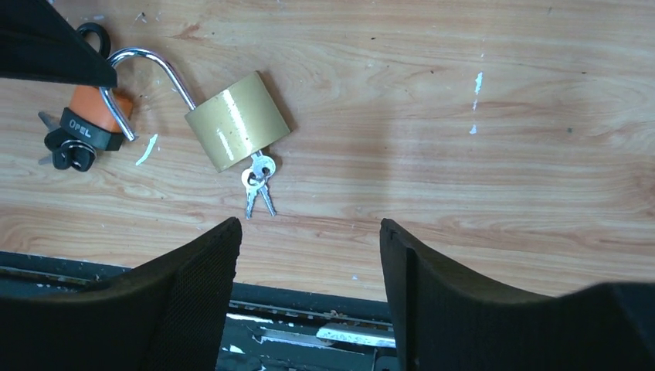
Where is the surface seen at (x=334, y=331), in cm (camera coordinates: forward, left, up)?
(29.2, -0.9, -13.0)

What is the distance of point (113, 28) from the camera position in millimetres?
256

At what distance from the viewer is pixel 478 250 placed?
0.847 ft

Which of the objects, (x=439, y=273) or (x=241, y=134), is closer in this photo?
(x=439, y=273)

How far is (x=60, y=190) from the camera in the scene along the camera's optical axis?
0.29 meters

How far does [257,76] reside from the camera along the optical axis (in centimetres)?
23.8

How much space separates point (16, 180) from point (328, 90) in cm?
29.4

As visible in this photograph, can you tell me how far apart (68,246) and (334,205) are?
0.832 ft

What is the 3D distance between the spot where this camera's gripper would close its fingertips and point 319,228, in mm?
123

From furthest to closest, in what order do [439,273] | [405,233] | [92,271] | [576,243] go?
[92,271] > [576,243] > [405,233] > [439,273]

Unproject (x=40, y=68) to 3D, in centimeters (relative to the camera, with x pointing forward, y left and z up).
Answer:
(19.7, 17.0, 6.9)

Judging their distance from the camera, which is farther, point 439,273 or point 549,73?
point 549,73

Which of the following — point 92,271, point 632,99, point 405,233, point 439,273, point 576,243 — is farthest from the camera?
point 92,271

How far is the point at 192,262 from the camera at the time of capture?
0.09 m

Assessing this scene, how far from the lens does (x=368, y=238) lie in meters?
0.27

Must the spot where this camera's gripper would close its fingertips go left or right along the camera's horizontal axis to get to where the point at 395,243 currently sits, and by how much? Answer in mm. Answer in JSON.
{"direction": "right", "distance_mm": 31}

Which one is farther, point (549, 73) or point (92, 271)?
point (92, 271)

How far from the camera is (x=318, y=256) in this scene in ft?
0.91

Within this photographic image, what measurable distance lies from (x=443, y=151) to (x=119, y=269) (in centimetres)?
30.2

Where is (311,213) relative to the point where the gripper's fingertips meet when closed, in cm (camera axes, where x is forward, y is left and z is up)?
(12.0, 0.4, -0.5)

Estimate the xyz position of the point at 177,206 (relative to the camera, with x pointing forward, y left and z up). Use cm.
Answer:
(28.3, 12.6, -2.0)

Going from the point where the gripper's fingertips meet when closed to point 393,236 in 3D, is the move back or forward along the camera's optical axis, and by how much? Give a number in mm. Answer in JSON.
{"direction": "back", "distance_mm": 29}

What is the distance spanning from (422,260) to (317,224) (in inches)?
7.08

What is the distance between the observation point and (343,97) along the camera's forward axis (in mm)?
246

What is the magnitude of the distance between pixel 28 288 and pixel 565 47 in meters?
0.50

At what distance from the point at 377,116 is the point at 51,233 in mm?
314

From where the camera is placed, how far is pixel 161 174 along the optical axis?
27.8 cm
